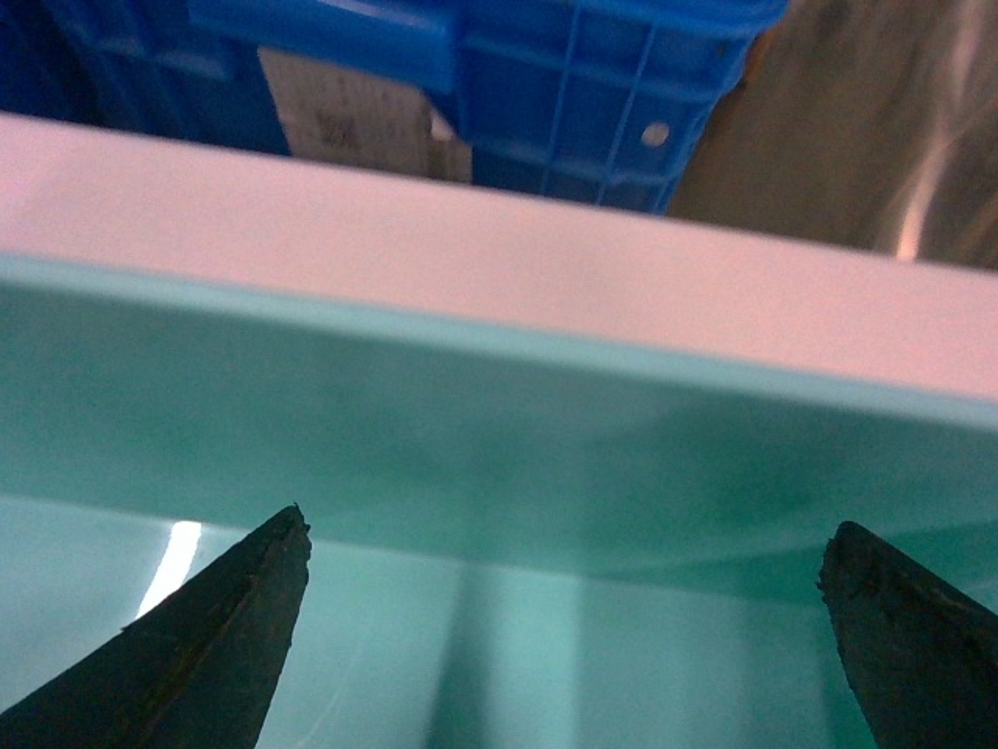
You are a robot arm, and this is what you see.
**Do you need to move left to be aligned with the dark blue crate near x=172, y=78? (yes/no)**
Yes.

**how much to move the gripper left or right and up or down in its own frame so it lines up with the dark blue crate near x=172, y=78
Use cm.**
Left by 16.5 cm, up by 5.1 cm.

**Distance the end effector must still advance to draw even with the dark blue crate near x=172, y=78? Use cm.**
23.5 cm.

